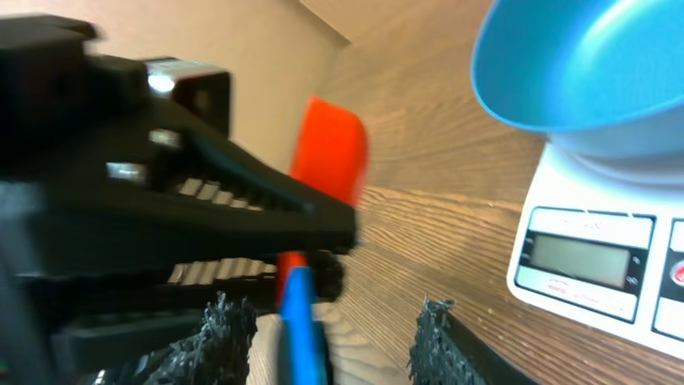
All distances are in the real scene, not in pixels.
Prompt: So how far is pixel (211,217) from pixel (397,150)?
Response: about 40.1 centimeters

Prompt: At what distance from the camera does pixel (50,25) appear?
Response: about 9.0 centimeters

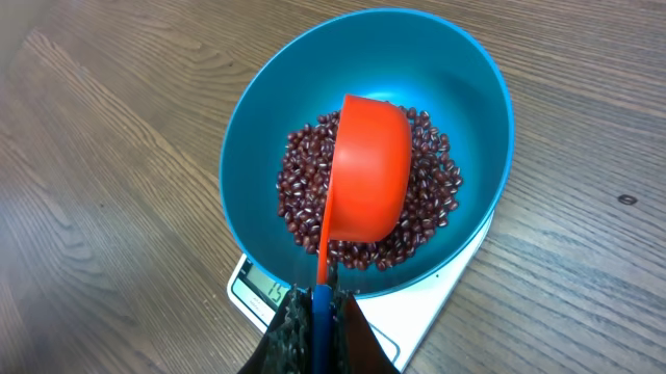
Prompt: So how far is pixel (547,34) from pixel (468,357)?
Response: about 24.8 centimeters

Prompt: At what distance from the camera does pixel (22,250) appear?
Response: about 45.7 centimeters

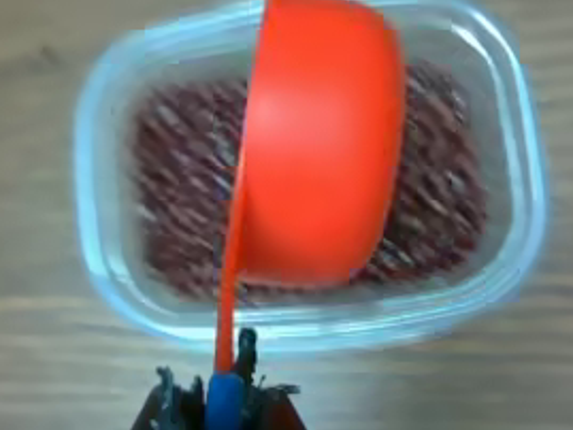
Prompt: So how far is pixel (54,405) from pixel (446,186)?
Response: about 19.9 centimeters

Prompt: At what distance from the camera does pixel (320,209) appear?
Response: about 13.0 centimeters

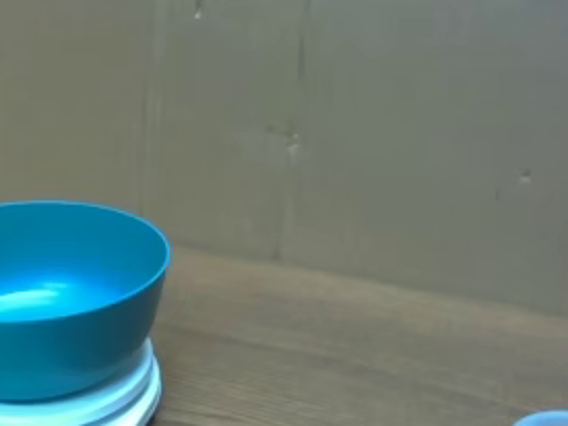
Prompt: So how far is pixel (213,424) from pixel (108,156)?
Response: about 35.3 centimeters

Prompt: At what distance from the camera does pixel (3,118) appear?
Response: about 68.8 centimeters

